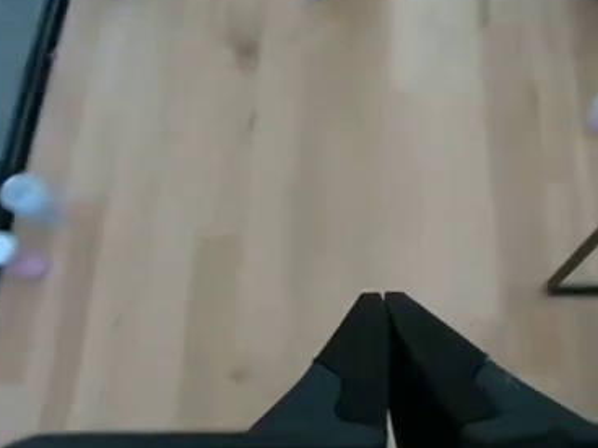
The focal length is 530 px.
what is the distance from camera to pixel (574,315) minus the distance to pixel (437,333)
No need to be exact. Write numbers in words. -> Thirty-six centimetres
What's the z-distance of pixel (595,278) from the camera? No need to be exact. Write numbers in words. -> Forty-five centimetres
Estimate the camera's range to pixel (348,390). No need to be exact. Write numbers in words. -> Six centimetres
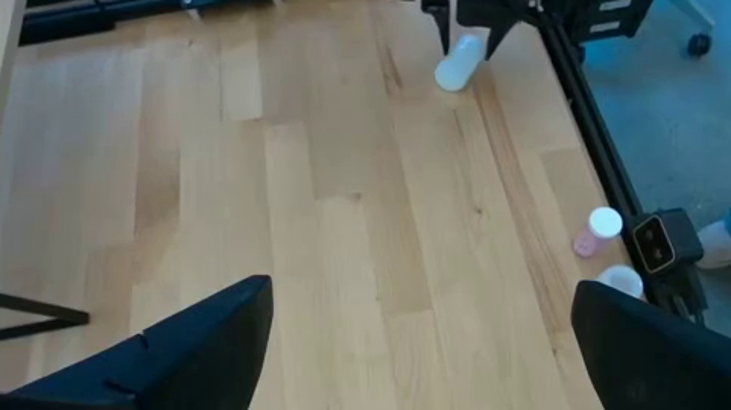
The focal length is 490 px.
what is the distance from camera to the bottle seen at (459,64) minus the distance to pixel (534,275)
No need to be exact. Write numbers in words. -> Eight centimetres
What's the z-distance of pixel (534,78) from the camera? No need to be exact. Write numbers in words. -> Fifty-five centimetres
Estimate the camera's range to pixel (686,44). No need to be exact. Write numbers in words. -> One hundred fifty-five centimetres
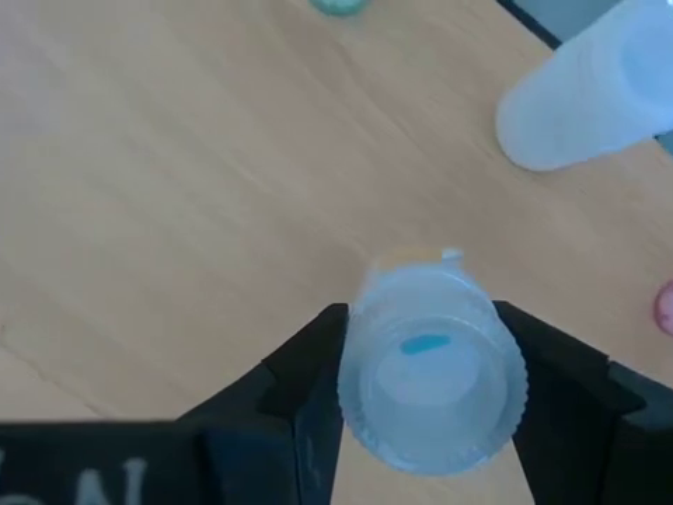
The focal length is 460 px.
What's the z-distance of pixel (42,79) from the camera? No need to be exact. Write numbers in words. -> Fifteen centimetres
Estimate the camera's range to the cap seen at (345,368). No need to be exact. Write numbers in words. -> Eight centimetres
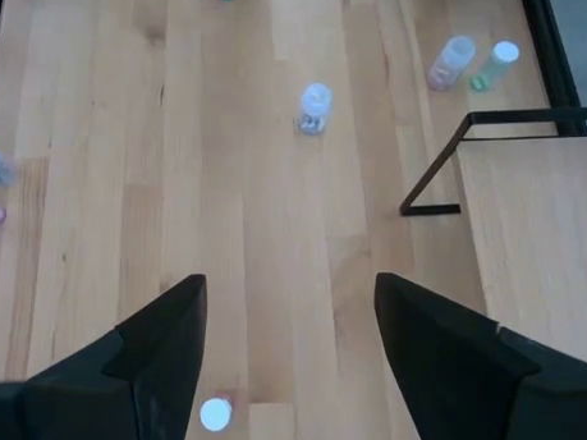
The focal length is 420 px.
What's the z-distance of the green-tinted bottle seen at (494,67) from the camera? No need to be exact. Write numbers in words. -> Fifty centimetres
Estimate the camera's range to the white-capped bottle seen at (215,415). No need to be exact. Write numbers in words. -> Thirty-seven centimetres
